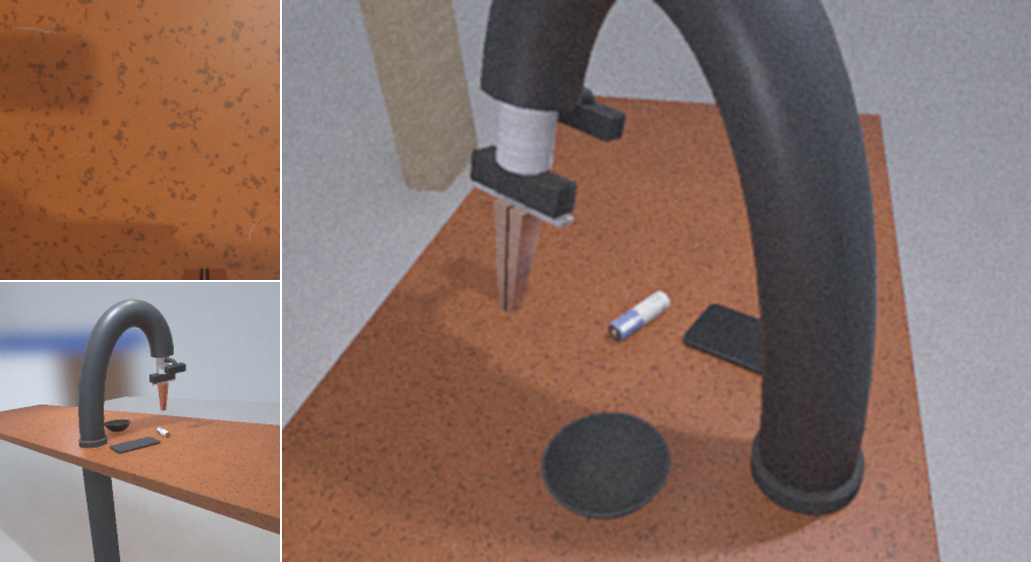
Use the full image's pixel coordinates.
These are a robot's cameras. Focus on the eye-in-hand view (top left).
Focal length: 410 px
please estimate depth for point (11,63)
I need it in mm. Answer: 222 mm or so.
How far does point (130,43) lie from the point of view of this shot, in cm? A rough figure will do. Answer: 20 cm.
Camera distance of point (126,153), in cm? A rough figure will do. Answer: 22 cm or so.
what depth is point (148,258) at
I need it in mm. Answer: About 240 mm.
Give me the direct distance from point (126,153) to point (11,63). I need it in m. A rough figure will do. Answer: Best guess: 0.07 m.
